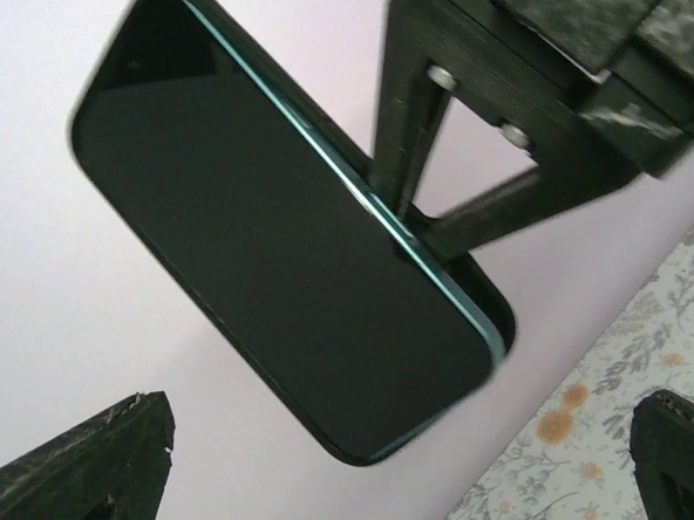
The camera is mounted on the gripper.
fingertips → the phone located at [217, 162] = 9.7 cm
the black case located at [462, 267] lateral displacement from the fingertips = 1.7 cm to the right
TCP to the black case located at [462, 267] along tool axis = 5.2 cm
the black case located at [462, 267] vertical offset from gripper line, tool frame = 0.5 cm up
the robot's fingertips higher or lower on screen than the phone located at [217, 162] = lower
